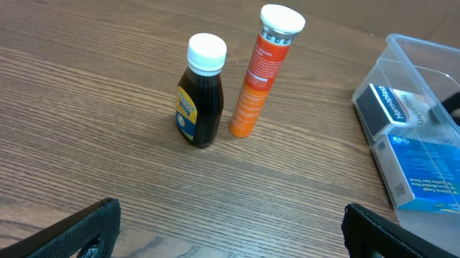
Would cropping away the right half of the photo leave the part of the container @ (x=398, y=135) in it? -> No.
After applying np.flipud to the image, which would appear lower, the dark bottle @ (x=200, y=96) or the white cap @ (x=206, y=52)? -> The white cap.
